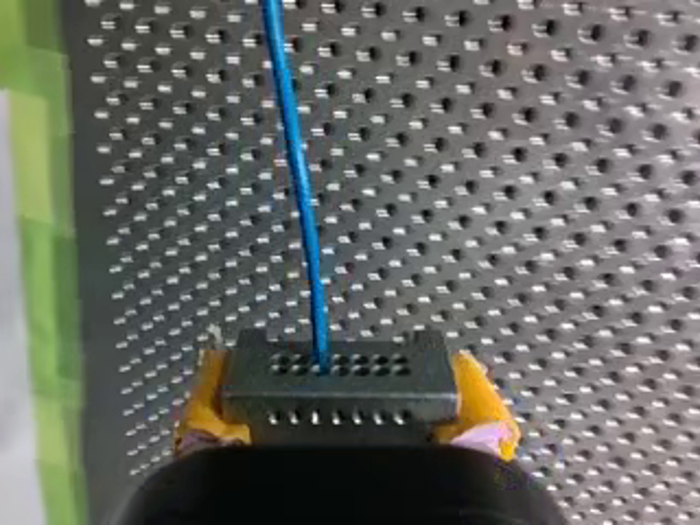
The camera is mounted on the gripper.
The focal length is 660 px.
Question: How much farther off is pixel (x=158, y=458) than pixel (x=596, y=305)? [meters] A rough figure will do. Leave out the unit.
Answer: 0.13

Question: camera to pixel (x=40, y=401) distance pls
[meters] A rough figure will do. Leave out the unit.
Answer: 0.50

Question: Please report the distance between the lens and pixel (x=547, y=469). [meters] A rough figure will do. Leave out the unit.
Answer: 0.42

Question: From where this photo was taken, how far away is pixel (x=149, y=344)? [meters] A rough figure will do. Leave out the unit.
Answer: 0.45

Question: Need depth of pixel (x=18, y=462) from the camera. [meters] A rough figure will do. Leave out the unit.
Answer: 0.54

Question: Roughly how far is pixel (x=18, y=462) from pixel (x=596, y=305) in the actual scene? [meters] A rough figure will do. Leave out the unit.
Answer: 0.47

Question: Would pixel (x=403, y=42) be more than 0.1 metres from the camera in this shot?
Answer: Yes.

